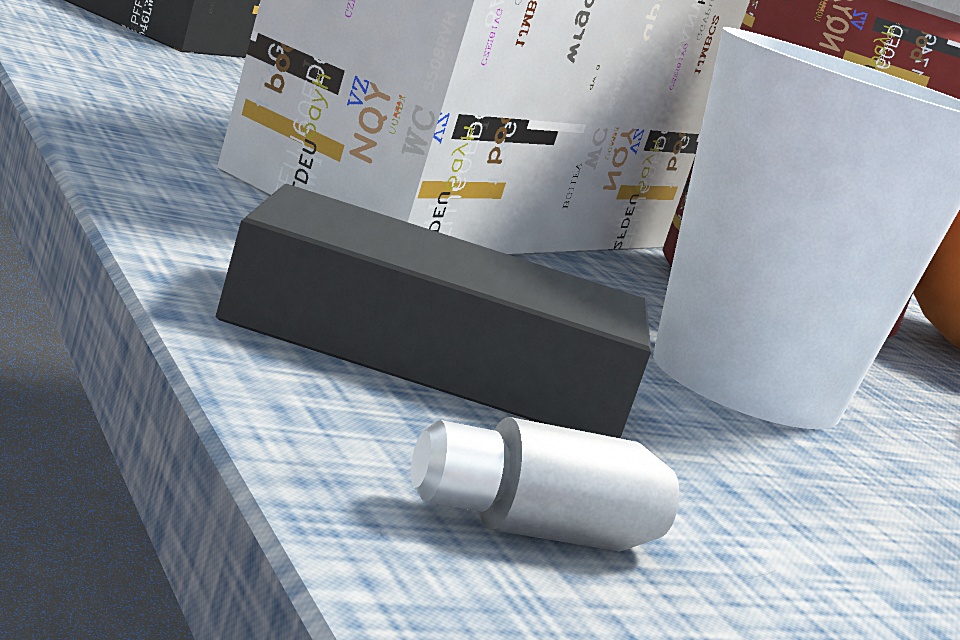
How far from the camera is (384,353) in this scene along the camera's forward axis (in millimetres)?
309

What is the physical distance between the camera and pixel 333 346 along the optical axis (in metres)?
0.31

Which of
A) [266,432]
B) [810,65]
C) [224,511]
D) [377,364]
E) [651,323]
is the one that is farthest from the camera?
[651,323]

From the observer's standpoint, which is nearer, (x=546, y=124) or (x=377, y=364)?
(x=377, y=364)

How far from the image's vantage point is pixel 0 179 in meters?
0.44

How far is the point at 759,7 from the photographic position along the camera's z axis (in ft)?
1.47

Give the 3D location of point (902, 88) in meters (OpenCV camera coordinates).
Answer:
(0.109, -0.060, 0.389)

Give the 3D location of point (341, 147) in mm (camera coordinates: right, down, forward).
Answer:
(-37, -46, 403)

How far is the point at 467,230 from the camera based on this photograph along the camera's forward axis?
0.41m

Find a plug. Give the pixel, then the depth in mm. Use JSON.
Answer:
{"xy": [548, 482], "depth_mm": 245}

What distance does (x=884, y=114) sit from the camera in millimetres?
330

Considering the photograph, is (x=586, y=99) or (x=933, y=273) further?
(x=933, y=273)

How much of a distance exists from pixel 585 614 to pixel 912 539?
0.11m

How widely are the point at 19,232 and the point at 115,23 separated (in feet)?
0.73

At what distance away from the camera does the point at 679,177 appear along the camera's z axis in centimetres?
50.2

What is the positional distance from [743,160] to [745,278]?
0.090ft

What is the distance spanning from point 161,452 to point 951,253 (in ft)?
0.94

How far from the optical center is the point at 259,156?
42.0 centimetres
